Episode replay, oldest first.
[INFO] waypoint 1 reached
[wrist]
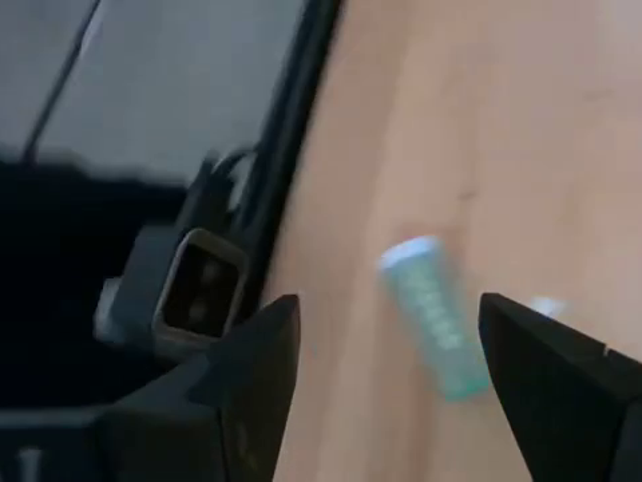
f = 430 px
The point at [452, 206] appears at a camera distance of 0.198 m.
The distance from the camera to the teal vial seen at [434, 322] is 0.179 m.
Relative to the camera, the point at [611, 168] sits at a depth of 0.176 m.
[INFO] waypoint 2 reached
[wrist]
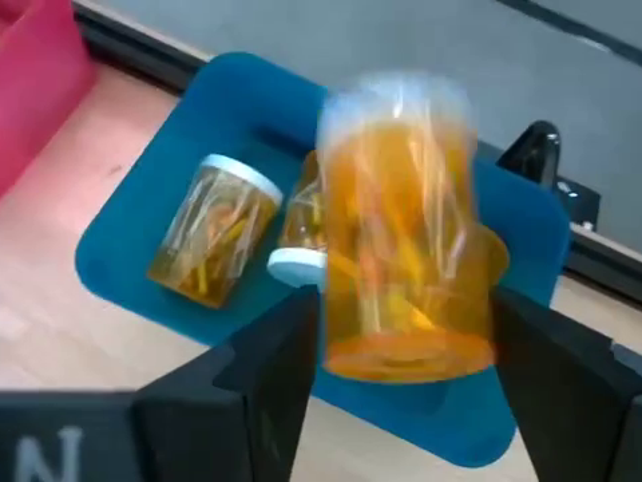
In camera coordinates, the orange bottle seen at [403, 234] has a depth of 0.093 m.
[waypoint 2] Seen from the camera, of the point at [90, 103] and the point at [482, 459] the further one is the point at [90, 103].
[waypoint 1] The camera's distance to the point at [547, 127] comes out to 0.193 m.
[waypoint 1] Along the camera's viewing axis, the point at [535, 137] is 0.194 m out.
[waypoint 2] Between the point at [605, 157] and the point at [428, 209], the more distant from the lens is the point at [605, 157].
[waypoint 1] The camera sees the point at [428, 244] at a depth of 0.196 m.
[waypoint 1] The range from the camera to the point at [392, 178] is 0.215 m.
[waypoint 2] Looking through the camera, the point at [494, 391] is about 0.170 m away.
